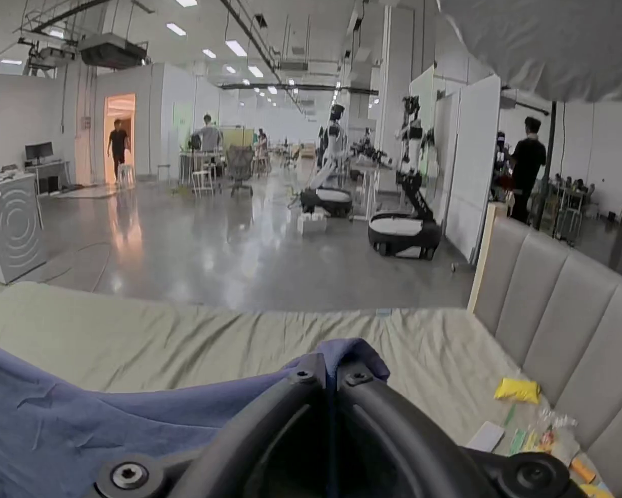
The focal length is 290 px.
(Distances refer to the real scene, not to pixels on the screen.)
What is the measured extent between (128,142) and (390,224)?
22.428ft

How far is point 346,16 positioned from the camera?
5.27 meters

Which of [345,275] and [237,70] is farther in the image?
[237,70]

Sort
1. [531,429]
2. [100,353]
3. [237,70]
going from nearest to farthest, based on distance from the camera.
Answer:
1. [531,429]
2. [100,353]
3. [237,70]

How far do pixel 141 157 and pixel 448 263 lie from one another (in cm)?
690.1

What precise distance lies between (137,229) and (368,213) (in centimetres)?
313.8

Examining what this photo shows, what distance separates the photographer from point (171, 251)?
8.891ft

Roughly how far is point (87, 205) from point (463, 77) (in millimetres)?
8437

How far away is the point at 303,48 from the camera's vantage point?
6.39 meters

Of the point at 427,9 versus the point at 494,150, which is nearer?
the point at 494,150

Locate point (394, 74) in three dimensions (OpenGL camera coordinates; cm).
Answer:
(159.3, 344.4, -481.7)

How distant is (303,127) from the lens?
646.2 cm

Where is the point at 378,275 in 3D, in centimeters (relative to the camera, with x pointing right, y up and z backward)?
(56.2, -22.8, -235.8)

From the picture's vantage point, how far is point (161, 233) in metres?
3.18

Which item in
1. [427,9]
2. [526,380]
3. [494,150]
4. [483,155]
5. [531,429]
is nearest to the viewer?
[531,429]

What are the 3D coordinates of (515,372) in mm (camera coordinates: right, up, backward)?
(548, -345, -603)

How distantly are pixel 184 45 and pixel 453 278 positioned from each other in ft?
26.06

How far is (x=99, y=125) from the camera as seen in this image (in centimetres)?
561.4

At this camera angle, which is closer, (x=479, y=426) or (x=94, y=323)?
(x=479, y=426)

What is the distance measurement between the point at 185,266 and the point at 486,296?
2322 millimetres

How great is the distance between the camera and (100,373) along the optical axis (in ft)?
1.89

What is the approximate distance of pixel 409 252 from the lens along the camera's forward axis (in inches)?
102.57

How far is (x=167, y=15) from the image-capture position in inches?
190.87
